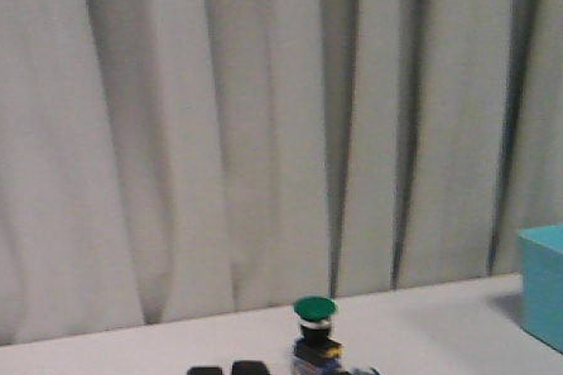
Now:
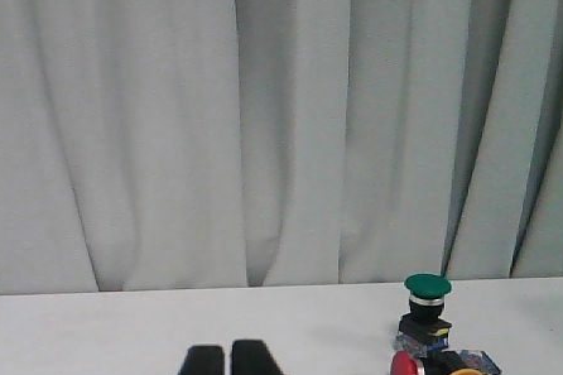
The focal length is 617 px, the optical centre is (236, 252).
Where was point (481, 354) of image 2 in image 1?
[372, 371]
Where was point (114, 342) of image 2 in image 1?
out of view
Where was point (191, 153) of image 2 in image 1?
[71, 195]
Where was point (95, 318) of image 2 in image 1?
out of view
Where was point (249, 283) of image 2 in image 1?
[146, 321]
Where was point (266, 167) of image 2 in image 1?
[152, 203]
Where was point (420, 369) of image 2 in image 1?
out of view
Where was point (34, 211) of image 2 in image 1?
out of view
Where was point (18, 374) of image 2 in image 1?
out of view
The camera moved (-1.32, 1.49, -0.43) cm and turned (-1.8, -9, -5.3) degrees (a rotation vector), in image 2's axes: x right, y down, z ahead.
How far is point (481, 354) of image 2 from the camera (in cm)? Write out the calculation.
Match in image 1: (372, 371)
Lens distortion: small
Without the rotation = (372, 371) rotated by (1.8, 9, 5.3) degrees = (465, 373)
Shift in y = 373 - 354 = 19 px
Pixels from centre = 373 - 252 = 121 px
Depth = (focal length × move down - pixels from centre × move ahead) / shift = (617 × 1.49 - 121 × (-0.43)) / 19 = (919.33 - (-52.03)) / 19 = 971.36 / 19 = 51.1 cm
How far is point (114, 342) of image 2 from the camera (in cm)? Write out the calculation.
Match in image 1: out of view, so can't triangulate
Depth ≈ 61.3 cm
